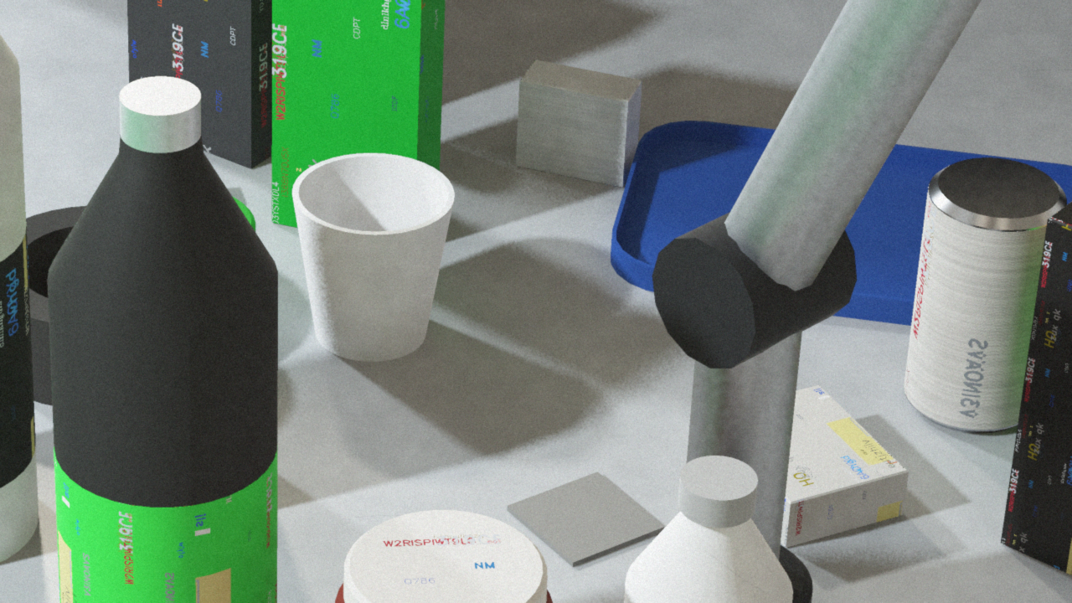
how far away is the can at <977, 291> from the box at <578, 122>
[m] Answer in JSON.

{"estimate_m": 0.3}

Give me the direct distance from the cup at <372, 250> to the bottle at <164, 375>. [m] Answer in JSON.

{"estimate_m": 0.4}

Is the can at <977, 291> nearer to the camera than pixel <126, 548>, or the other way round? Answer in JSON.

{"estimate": "pixel <126, 548>"}

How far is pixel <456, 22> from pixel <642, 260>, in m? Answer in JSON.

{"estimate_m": 0.3}

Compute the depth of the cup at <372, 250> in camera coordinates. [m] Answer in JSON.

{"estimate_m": 1.6}

